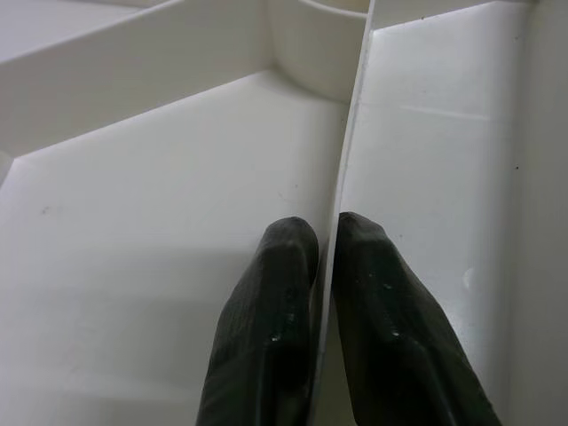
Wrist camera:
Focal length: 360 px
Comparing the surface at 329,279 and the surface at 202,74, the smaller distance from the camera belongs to the surface at 329,279.
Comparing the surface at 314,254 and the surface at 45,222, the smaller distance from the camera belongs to the surface at 314,254.
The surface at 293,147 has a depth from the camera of 13 centimetres.
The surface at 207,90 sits 15 centimetres from the camera.
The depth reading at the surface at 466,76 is 13 centimetres.
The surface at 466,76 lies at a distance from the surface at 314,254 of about 10 centimetres.
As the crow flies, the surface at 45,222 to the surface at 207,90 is 8 centimetres.
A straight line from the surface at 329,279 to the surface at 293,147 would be 6 centimetres long.
